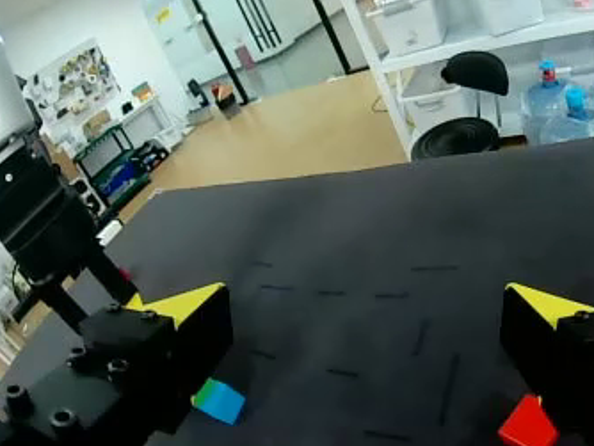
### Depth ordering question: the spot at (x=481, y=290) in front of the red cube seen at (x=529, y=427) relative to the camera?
No

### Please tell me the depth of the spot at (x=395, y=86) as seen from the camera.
1.58 m

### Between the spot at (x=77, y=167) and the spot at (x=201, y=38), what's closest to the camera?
The spot at (x=77, y=167)

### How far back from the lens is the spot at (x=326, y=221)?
0.47 m

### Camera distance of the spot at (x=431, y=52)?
1.32 m

